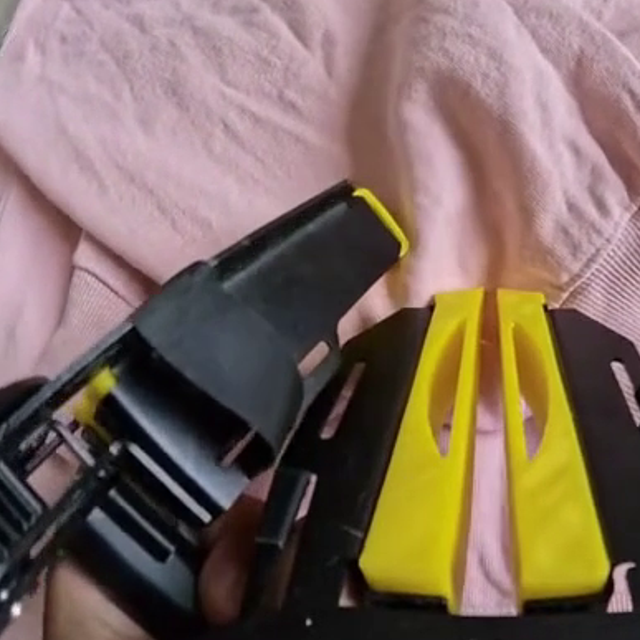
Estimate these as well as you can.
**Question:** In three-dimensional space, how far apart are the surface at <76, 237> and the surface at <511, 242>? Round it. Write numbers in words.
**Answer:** nine inches

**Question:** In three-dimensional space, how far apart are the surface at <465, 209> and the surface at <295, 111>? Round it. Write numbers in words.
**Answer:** four inches

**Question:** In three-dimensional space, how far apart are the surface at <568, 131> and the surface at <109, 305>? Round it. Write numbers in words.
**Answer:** nine inches

